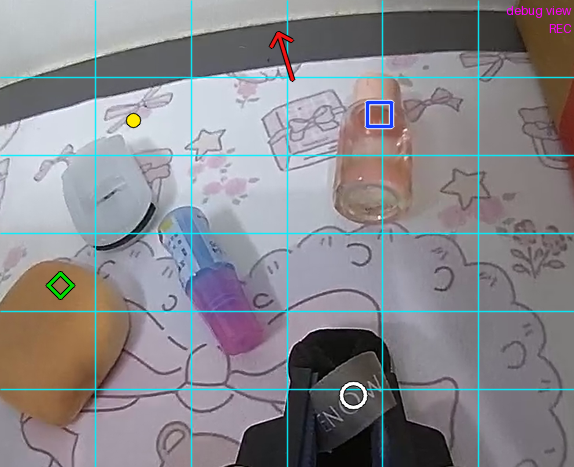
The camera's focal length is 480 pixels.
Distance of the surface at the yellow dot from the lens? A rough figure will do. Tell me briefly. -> Looks like 238 mm.
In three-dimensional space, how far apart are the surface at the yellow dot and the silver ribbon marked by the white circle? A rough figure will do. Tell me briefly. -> Around 192 mm.
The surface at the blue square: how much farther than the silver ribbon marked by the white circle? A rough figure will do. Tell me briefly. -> Estimated 78 mm.
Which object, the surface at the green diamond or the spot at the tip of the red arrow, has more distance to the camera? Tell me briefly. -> Farther: the spot at the tip of the red arrow
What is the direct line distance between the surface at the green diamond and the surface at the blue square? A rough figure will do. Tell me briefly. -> I get 139 mm.
